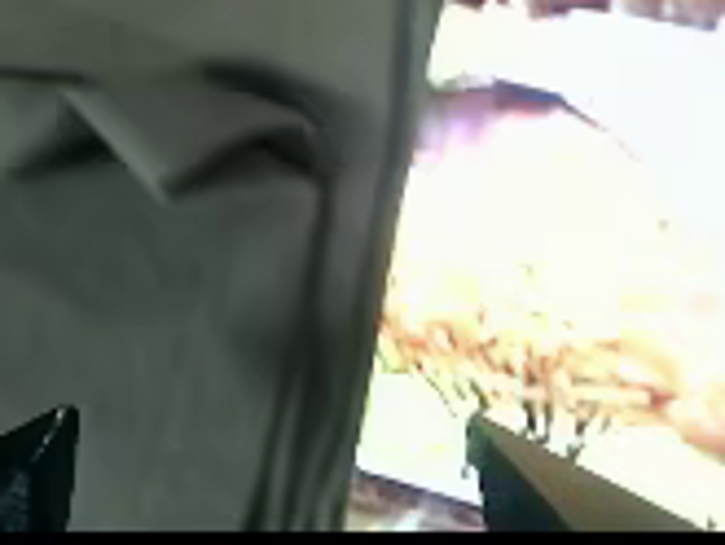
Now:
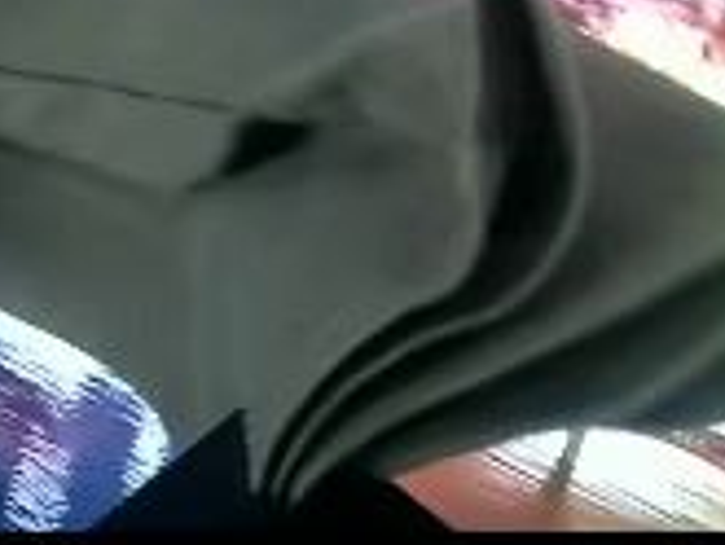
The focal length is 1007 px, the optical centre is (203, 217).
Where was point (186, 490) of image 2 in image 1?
on the gripper
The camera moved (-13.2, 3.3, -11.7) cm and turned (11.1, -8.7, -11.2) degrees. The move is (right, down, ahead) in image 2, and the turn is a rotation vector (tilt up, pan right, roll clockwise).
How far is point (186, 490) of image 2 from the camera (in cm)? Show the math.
Same point in image 1: it moves with the camera, so can't triangulate
Depth by eye ~ 12.5 cm
